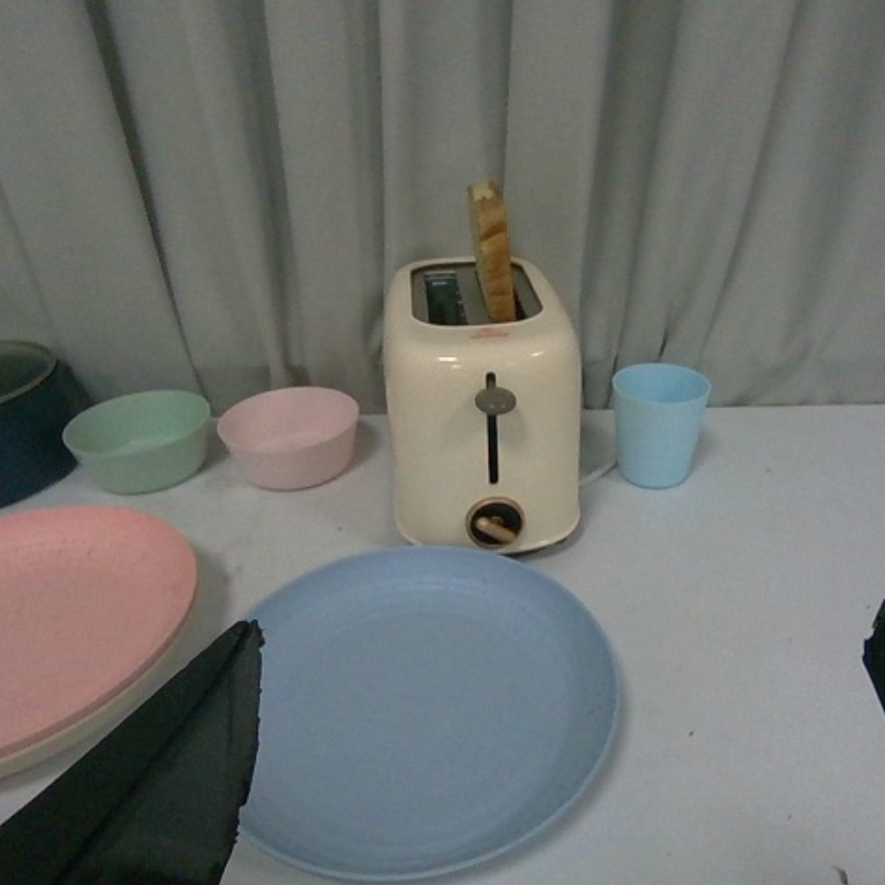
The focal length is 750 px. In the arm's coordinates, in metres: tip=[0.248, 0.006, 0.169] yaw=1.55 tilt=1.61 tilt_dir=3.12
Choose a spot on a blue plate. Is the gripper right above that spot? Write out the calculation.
Blue plate: at (420, 702)
Spot straight below the gripper: below the picture
Error right in the picture ≈ -0.047 m
Error up in the picture ≈ 0.226 m
Picture right, in the arm's axes = (cos(yaw), sin(yaw)) = (cos(1.55), sin(1.55)) = (0.021, 1.000)
Picture up, in the arm's axes = (-sin(yaw), cos(yaw)) = (-1.000, 0.021)
Move = error right * picture right + error up * picture up = -0.047 * (0.021, 1.000) + 0.226 * (-1.000, 0.021) = (-0.227, -0.042) m
Target = tip + move = (0.248, 0.006) + (-0.227, -0.042) = (0.021, -0.036) m
Length of the move = sqrt((-0.227)^2 + (-0.042)^2) = 0.231 m
Lined up (within 0.02 m)? 0.231 >= 0.02, so no
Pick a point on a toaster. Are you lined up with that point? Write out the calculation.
Toaster: at (442, 435)
Spot straight below the gripper: below the picture
Error right in the picture ≈ -0.034 m
Error up in the picture ≈ 0.345 m
Picture right, in the arm's axes = (cos(yaw), sin(yaw)) = (cos(1.55), sin(1.55)) = (0.021, 1.000)
Picture up, in the arm's axes = (-sin(yaw), cos(yaw)) = (-1.000, 0.021)
Move = error right * picture right + error up * picture up = -0.034 * (0.021, 1.000) + 0.345 * (-1.000, 0.021) = (-0.346, -0.027) m
Target = tip + move = (0.248, 0.006) + (-0.346, -0.027) = (-0.098, -0.021) m
Length of the move = sqrt((-0.346)^2 + (-0.027)^2) = 0.347 m
Lined up (within 0.02 m)? 0.347 >= 0.02, so no
